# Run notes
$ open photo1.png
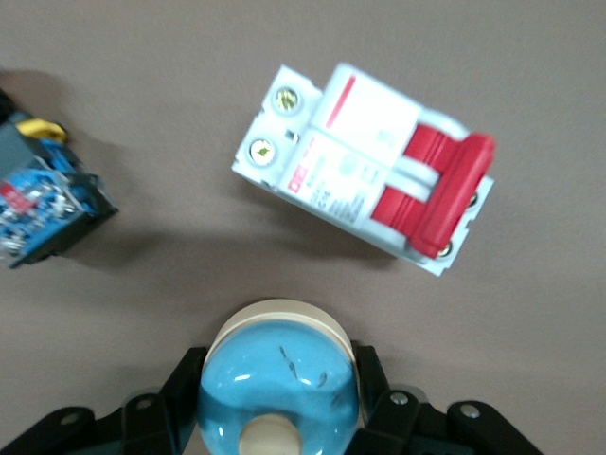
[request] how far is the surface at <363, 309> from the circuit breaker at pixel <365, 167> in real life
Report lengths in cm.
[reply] 8.4
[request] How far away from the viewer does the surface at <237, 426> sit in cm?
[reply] 11.4
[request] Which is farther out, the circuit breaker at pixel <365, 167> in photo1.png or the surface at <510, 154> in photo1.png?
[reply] surface at <510, 154> in photo1.png
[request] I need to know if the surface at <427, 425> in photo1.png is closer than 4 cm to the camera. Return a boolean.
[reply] false
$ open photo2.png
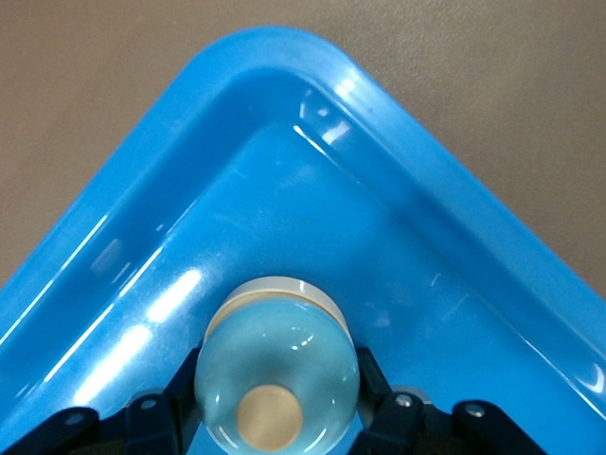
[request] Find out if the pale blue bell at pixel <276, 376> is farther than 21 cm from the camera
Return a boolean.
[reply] false
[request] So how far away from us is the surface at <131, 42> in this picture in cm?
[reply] 14.4
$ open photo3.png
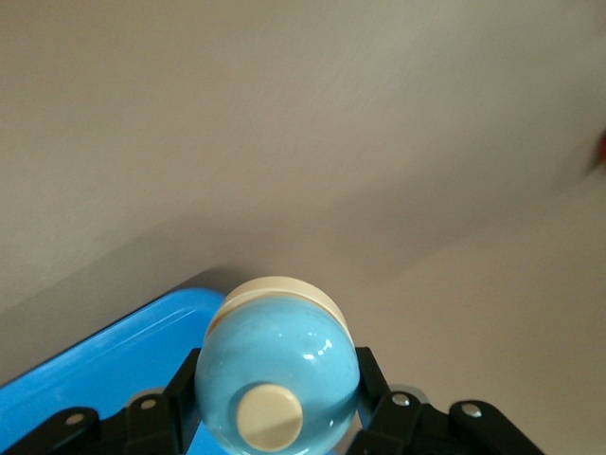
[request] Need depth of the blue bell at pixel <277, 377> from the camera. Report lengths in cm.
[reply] 11.1
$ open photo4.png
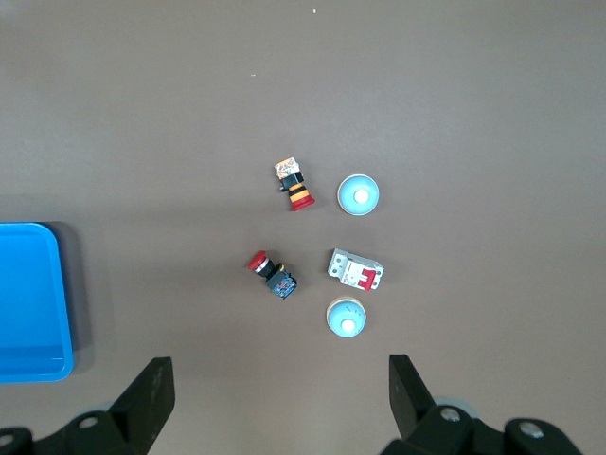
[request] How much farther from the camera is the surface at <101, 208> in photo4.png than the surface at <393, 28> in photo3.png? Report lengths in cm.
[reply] 32.7
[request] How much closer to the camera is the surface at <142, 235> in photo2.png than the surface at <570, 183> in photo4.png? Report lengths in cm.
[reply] 43.5
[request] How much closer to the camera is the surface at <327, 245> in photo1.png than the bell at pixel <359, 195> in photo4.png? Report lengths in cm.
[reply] 38.2
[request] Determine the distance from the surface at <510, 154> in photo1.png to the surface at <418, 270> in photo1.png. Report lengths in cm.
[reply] 6.5
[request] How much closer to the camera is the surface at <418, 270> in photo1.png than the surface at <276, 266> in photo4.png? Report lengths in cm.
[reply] 42.3
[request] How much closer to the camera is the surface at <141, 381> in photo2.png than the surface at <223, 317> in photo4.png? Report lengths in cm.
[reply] 45.4
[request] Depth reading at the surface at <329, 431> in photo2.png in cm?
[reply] 11.5
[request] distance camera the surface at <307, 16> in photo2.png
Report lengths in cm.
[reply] 14.0
